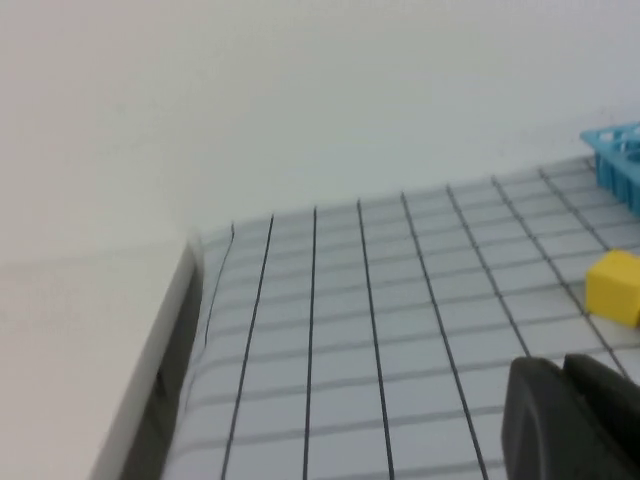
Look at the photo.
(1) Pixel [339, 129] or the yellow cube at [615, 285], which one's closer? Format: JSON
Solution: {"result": "yellow cube at [615, 285]"}
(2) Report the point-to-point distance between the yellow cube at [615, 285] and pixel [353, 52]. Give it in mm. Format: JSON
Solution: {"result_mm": 329}
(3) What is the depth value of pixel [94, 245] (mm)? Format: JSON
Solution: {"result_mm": 682}
